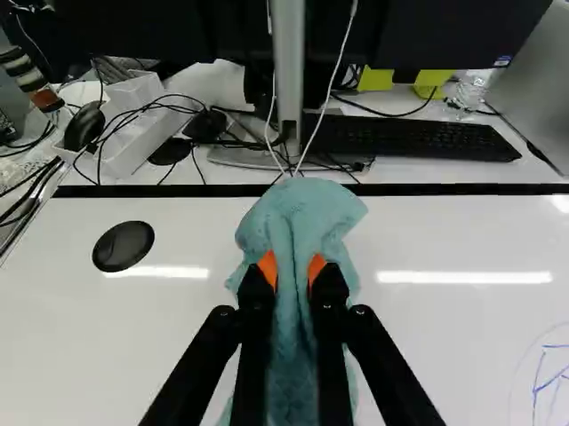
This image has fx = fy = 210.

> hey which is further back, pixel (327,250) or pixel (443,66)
pixel (443,66)
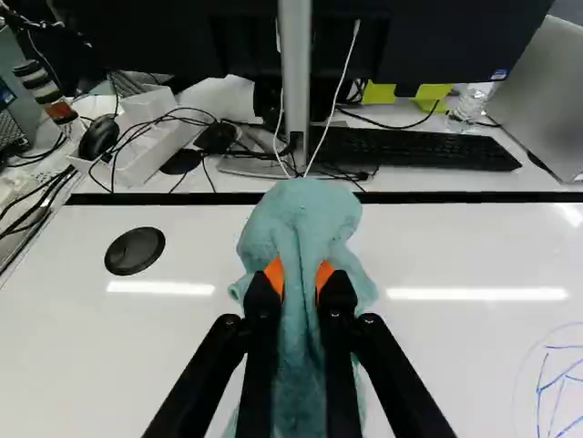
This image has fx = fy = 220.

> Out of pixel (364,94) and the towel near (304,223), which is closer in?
the towel near (304,223)
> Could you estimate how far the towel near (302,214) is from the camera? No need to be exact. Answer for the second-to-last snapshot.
149 mm
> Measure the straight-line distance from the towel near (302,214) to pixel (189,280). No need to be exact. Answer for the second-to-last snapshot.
234 mm
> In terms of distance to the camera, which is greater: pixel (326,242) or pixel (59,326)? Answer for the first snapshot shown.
pixel (59,326)
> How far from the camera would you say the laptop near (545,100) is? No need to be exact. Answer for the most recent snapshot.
441 mm
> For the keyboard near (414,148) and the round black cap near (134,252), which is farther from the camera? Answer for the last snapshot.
the keyboard
